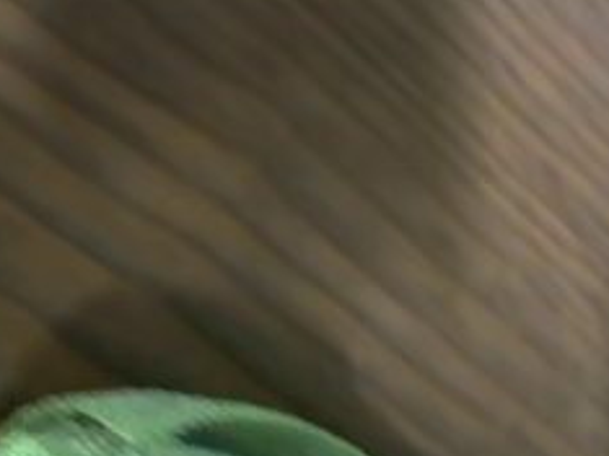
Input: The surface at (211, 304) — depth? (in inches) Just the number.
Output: 6.6
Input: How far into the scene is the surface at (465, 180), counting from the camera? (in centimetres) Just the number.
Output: 20.2
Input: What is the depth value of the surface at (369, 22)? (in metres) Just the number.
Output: 0.183
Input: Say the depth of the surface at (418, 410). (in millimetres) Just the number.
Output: 203
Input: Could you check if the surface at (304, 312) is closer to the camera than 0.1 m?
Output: no
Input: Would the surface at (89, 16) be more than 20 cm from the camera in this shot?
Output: no
